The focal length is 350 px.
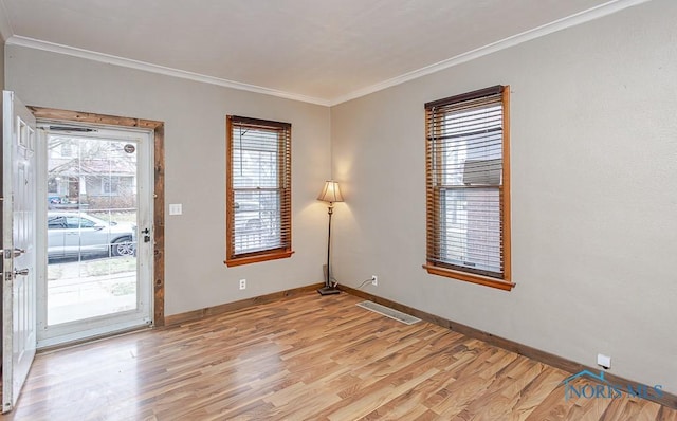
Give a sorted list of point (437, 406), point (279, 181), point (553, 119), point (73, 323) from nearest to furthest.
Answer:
point (437, 406), point (553, 119), point (73, 323), point (279, 181)

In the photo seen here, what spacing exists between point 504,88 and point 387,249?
2128 millimetres

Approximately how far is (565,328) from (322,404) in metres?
1.97

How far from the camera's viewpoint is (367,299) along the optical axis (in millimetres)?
4582

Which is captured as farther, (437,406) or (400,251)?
(400,251)

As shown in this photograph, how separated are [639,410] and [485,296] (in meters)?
1.27

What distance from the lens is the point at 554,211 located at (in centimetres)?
283

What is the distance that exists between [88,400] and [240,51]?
2.98 m

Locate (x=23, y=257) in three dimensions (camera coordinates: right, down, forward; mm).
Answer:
(-2262, 338, 2551)

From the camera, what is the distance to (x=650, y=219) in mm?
2379

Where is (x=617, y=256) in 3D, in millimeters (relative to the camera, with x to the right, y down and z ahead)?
(1977, 326, 2518)

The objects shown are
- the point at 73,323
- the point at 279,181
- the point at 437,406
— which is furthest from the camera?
the point at 279,181

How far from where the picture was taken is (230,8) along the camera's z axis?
2.49m

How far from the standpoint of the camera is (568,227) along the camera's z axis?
2758 millimetres

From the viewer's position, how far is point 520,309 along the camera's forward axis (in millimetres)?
3053

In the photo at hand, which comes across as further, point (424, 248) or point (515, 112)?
point (424, 248)

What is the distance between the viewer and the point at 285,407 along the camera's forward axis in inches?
91.9

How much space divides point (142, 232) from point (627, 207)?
4268mm

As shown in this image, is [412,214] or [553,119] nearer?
[553,119]

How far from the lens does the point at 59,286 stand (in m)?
3.30

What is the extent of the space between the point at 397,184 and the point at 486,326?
1.75 meters

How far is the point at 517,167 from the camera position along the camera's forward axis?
303 centimetres

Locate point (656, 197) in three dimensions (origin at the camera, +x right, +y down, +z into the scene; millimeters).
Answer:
(2104, -88, 2350)
